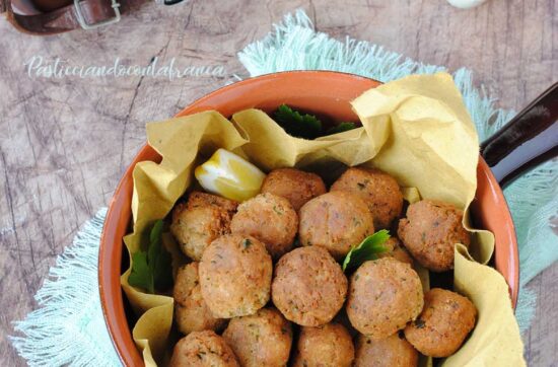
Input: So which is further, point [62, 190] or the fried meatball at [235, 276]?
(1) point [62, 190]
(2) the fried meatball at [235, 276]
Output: (1) point [62, 190]
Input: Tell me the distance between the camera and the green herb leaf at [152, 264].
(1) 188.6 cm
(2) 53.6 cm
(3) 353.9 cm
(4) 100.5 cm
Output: (2) 53.6 cm
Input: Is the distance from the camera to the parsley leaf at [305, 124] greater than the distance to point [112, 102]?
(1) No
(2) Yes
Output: (1) No
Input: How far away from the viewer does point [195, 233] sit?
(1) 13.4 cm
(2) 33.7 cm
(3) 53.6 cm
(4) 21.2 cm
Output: (3) 53.6 cm
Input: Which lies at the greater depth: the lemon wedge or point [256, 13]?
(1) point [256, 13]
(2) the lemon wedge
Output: (1) point [256, 13]
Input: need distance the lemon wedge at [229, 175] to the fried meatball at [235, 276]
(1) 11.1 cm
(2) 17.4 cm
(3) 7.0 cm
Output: (3) 7.0 cm
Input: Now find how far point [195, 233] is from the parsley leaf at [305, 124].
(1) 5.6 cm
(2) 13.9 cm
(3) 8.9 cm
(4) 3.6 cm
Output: (3) 8.9 cm
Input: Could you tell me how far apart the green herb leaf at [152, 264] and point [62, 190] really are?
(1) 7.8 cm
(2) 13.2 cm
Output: (2) 13.2 cm
